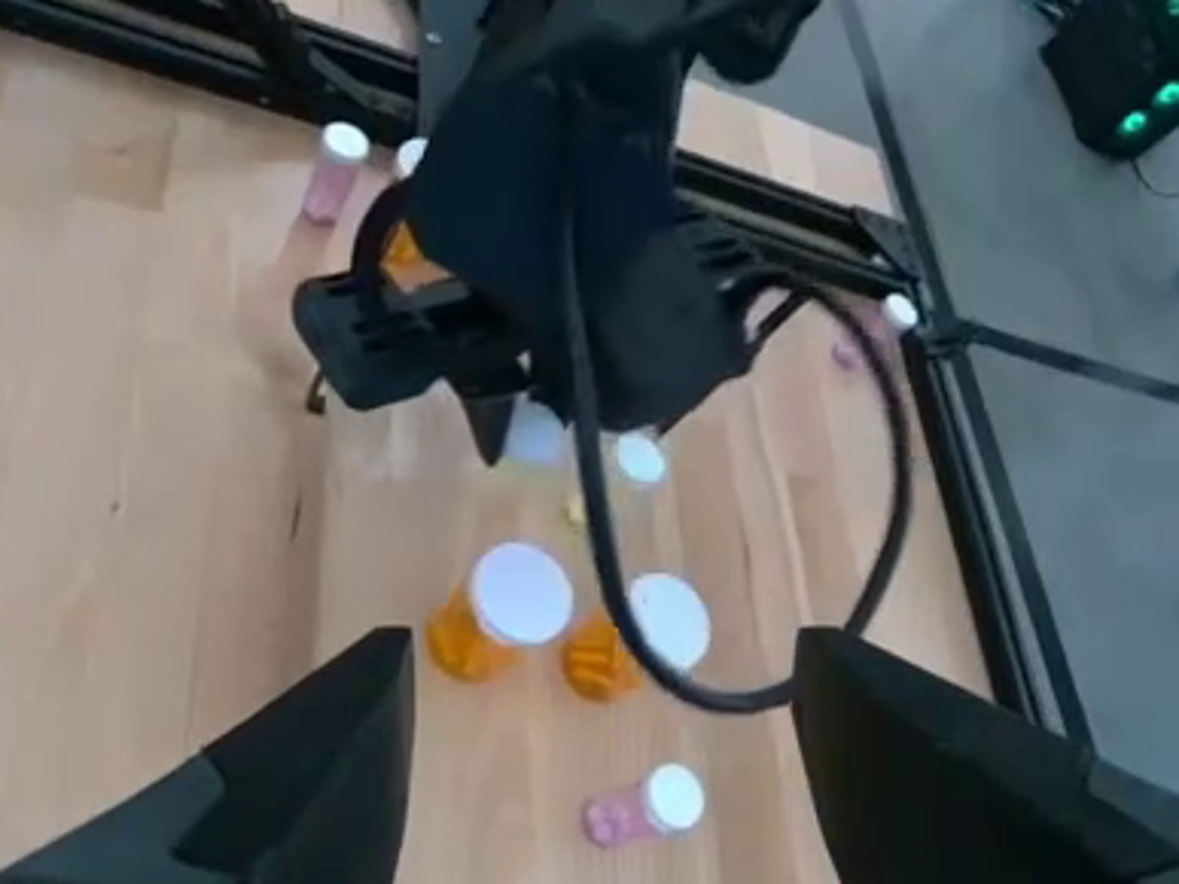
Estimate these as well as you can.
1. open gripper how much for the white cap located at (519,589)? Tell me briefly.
The white cap located at (519,589) has a width of 4.4 centimeters.
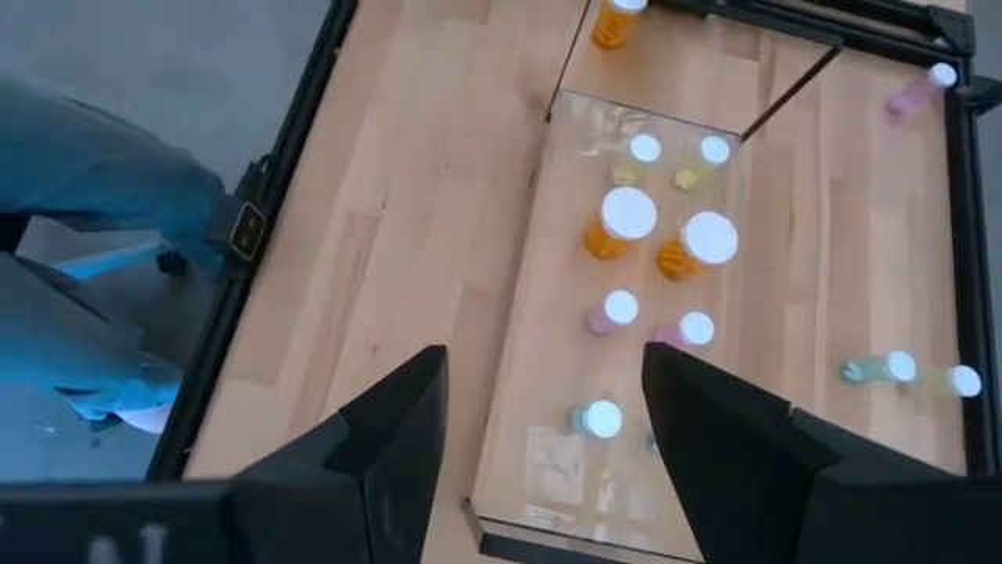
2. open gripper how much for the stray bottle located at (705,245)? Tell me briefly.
The stray bottle located at (705,245) has a width of 3.7 centimeters.
